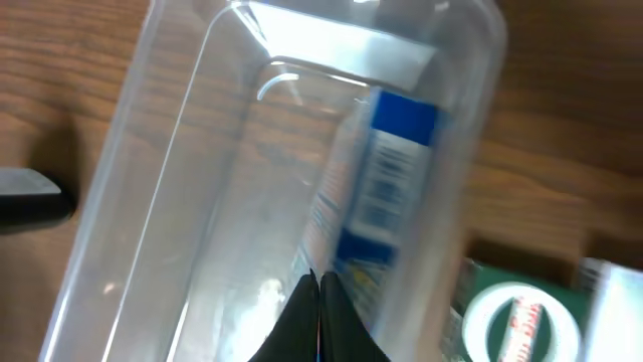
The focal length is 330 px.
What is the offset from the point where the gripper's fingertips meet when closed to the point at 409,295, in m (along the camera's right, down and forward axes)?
(0.058, 0.039, 0.112)

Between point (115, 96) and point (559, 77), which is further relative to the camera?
point (115, 96)

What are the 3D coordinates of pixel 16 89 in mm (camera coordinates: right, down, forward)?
(-231, -68, 247)

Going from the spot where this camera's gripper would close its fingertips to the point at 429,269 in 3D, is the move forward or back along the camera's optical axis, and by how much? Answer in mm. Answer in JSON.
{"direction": "forward", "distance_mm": 111}

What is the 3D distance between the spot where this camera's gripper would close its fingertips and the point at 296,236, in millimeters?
122

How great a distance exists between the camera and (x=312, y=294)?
3.10 inches

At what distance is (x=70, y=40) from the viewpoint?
24.2cm

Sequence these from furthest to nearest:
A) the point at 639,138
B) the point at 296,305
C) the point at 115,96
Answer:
the point at 115,96 → the point at 639,138 → the point at 296,305

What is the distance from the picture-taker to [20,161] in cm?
24.5

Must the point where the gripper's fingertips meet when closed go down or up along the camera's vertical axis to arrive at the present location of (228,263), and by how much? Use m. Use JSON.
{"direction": "down", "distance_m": 0.023}

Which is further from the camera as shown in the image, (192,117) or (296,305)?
(192,117)

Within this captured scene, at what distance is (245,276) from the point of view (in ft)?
0.723

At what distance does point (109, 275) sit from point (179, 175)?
0.090m

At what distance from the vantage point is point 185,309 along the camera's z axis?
0.741 ft

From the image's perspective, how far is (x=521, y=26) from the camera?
0.203 meters

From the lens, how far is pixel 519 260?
0.653 ft

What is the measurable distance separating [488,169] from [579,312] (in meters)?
0.089

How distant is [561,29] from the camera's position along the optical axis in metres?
0.200

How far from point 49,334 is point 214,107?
20.8 centimetres

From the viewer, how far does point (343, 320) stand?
67mm

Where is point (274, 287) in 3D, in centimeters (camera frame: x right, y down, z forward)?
(-2.9, 7.2, 21.7)

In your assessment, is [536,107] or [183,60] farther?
[183,60]

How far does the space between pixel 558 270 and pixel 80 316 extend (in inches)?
12.77

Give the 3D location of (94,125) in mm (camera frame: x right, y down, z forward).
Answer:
(-164, -40, 238)

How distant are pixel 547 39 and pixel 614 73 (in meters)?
0.044

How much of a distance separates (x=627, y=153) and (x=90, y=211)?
356 mm

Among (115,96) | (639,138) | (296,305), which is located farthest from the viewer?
(115,96)
